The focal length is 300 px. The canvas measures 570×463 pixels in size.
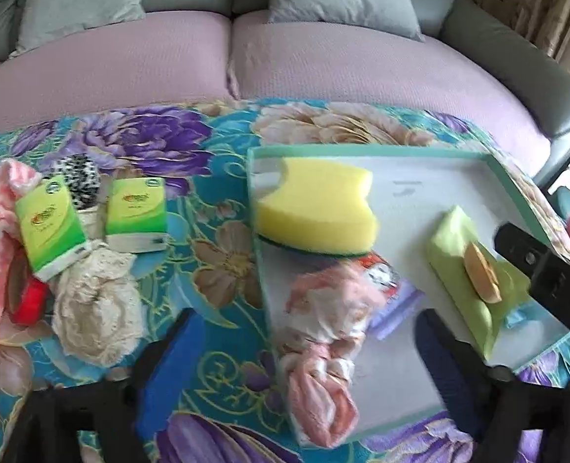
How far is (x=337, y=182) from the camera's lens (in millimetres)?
219

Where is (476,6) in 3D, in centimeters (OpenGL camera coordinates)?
(69.7, 85.6, -72.3)

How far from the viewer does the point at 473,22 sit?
694 mm

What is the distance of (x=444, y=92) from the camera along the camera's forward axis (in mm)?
466

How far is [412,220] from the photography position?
0.848 ft

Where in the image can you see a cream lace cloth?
[97, 316]

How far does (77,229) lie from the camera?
0.16 m

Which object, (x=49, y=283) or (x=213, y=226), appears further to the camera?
(x=213, y=226)

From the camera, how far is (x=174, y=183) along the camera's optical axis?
10.28 inches

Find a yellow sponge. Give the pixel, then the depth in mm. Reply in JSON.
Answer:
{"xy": [316, 208], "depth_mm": 189}

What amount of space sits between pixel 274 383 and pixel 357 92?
41.5cm

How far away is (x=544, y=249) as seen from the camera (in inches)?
4.26

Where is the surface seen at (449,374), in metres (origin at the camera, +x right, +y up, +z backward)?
(0.050, -0.044, -0.075)

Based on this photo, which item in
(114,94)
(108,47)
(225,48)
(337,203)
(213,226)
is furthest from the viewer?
(225,48)

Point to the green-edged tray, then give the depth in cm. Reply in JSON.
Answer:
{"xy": [431, 188], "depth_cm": 28.6}

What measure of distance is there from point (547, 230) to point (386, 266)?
10.02 inches

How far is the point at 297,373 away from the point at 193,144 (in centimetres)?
24.2

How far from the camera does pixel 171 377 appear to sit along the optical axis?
0.272 ft

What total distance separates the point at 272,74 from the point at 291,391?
0.44 metres

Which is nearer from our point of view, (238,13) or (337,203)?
(337,203)
